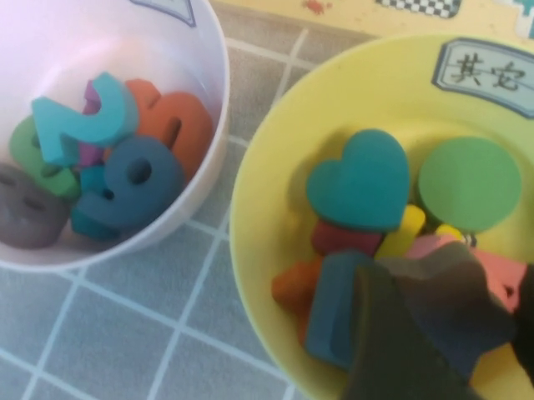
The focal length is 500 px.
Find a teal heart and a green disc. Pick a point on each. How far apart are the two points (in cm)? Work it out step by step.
Teal heart: at (364, 179), depth ≈ 17.1 cm
Green disc: at (469, 182), depth ≈ 17.5 cm
Offset across the image ≈ 3.7 cm
Depth offset = 17.5 − 17.1 = 0.4 cm
Distance = √(offset across the image² + depth offset²) = √(3.7² + 0.4²) = 3.7 cm
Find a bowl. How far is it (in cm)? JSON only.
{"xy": [267, 192], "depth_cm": 17.3}
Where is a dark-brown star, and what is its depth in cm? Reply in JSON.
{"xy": [446, 304], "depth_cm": 12.0}
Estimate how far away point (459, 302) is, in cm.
12.0
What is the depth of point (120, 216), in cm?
18.3
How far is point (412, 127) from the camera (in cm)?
19.2
